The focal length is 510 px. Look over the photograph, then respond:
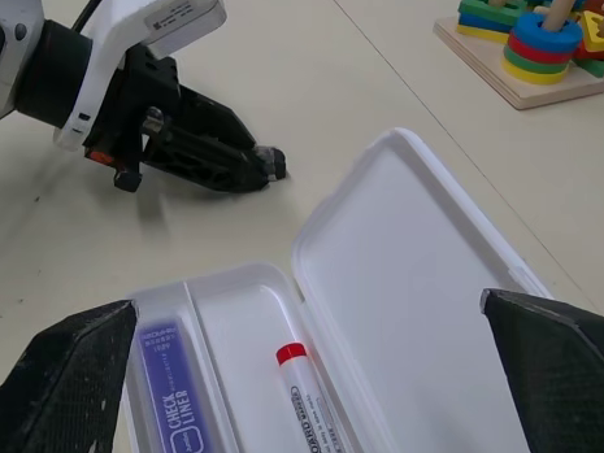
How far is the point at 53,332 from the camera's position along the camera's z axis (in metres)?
0.075

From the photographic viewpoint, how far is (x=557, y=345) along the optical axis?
8.1 cm

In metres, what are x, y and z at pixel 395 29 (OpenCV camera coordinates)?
(0.084, -0.179, 0.479)

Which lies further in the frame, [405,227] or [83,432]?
[405,227]

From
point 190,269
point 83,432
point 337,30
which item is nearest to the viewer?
point 83,432

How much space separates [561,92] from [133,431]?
392 mm

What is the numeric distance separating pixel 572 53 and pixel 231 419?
370mm

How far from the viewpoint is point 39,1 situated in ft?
0.781

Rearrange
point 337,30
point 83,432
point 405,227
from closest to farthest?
1. point 83,432
2. point 405,227
3. point 337,30

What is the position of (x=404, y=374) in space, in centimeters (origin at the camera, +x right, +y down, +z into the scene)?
(4.1, 6.0, 20.4)

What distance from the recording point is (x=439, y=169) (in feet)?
0.655

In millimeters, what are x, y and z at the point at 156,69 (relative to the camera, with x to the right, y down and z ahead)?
(-74, -79, 257)

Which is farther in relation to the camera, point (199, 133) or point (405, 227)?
point (199, 133)

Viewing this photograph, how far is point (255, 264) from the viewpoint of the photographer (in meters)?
0.261

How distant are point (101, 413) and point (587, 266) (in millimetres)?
309

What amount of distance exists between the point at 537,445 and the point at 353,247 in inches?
5.91

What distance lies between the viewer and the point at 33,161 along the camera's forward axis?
0.308 metres

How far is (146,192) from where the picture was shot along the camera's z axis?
0.303 metres

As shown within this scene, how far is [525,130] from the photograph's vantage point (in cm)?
39.7

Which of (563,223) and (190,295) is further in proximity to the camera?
(563,223)

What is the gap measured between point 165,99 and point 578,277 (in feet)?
0.832

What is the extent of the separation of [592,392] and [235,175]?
240 mm

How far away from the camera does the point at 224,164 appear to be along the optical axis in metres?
0.284
